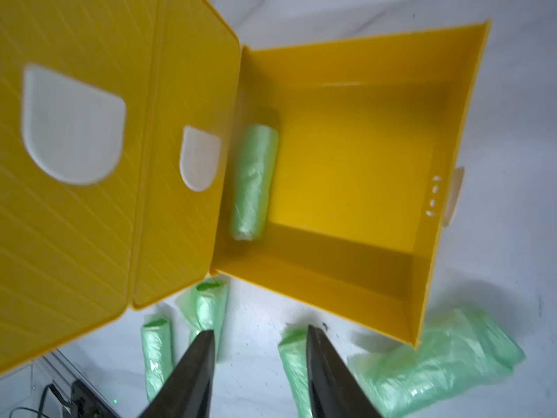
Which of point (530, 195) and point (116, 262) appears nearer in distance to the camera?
point (116, 262)

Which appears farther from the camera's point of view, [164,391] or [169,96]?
[169,96]

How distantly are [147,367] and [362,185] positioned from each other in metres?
0.350

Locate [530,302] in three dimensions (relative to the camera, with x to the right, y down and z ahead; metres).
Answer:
(0.182, 0.064, 0.185)

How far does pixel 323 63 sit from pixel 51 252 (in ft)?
0.703

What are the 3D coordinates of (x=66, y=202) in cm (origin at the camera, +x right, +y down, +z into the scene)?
(-9.3, -0.3, 9.5)

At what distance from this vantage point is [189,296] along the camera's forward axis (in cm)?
26.8

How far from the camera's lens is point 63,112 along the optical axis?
84 millimetres

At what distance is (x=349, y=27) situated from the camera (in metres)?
0.230

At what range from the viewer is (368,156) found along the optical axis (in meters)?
0.224

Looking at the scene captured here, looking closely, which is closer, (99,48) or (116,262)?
(99,48)

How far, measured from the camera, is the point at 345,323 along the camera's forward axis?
0.236 meters

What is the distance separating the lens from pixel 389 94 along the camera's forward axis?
216 mm

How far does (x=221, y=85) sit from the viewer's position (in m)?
0.173

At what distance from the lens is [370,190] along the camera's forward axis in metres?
0.224

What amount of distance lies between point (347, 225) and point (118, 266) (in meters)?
0.190

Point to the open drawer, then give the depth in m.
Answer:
(350, 162), 0.230 m

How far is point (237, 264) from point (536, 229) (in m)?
0.239
